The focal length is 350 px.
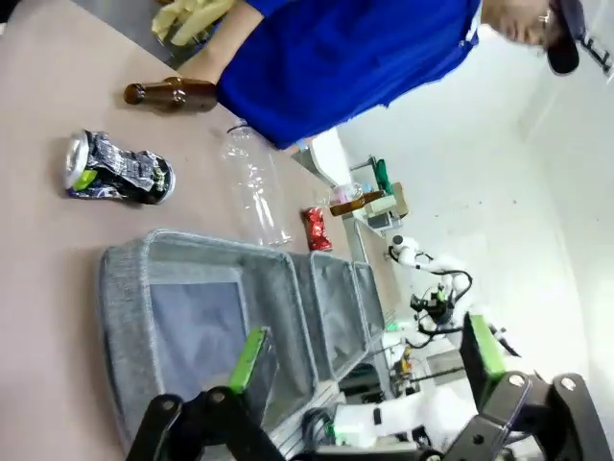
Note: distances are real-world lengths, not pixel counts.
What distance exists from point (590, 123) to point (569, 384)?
9.890 ft

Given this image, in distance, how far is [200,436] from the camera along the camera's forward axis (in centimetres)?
8.7

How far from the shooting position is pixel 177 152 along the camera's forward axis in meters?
0.47

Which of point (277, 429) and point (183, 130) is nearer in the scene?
point (277, 429)

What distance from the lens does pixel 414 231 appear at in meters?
3.63

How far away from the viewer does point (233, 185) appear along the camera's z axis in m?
0.60

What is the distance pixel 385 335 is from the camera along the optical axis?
2.22 metres

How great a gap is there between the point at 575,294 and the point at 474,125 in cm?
207.4

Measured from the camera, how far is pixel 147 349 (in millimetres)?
236

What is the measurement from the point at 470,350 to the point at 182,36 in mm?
2661

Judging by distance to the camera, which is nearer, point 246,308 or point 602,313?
point 246,308

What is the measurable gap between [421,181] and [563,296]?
2.01 meters

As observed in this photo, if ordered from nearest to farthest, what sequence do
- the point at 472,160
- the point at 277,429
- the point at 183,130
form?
the point at 277,429, the point at 183,130, the point at 472,160

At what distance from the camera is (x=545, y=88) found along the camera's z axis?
2.44 m

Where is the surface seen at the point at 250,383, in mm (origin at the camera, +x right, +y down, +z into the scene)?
(-18, 48, 105)

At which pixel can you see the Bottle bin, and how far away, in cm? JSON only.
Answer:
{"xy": [120, 307], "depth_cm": 24.7}

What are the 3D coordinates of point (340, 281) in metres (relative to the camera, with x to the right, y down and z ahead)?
(0.076, 0.108, 0.813)

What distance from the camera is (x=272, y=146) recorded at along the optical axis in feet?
2.75

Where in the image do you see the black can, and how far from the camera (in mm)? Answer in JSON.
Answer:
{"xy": [118, 168], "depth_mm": 302}
